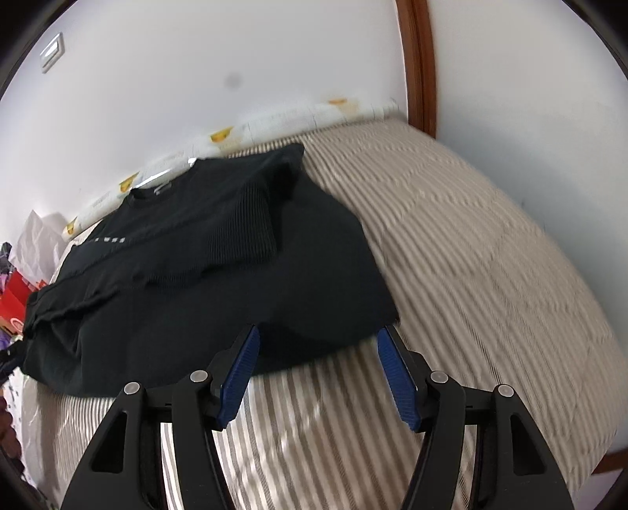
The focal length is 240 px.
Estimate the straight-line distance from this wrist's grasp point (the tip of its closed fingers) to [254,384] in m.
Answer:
0.062

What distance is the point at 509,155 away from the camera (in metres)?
0.294

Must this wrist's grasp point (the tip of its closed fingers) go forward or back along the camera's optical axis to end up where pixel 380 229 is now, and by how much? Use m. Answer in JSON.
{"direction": "forward", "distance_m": 0.087}

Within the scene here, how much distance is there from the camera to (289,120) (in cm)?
40.2

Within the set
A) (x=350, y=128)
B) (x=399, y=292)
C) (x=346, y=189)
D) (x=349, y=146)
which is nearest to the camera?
(x=399, y=292)

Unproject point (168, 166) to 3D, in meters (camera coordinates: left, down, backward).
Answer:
(0.311, -0.207, -0.397)

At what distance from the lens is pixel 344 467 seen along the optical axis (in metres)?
0.102

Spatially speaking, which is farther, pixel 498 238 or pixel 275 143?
pixel 275 143

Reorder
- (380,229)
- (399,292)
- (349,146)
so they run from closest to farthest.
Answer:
(399,292)
(380,229)
(349,146)

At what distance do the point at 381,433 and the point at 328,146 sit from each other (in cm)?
38.4

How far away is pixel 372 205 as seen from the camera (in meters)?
0.241

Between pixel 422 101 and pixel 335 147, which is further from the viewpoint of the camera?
pixel 422 101

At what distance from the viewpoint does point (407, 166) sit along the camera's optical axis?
0.941 feet

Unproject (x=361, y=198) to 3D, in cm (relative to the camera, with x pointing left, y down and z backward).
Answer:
(-4.6, -7.4, -25.3)

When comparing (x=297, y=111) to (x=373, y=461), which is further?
(x=297, y=111)

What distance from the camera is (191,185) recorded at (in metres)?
0.319

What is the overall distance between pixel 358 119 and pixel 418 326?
0.422 meters

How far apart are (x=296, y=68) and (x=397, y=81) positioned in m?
0.230

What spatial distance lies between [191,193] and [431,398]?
0.354 metres

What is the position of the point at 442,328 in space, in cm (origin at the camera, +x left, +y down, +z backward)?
(-8.4, 4.2, -14.7)

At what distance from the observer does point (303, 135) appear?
16.31 inches

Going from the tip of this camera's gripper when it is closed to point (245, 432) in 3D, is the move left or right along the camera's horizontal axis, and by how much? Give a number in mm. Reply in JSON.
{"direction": "left", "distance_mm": 48}

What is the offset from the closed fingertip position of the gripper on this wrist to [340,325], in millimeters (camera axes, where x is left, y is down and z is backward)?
(-12, -2, -12)

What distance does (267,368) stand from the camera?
0.461 ft

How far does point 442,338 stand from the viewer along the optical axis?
0.470ft

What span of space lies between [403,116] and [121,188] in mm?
673

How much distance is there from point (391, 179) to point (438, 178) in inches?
2.42
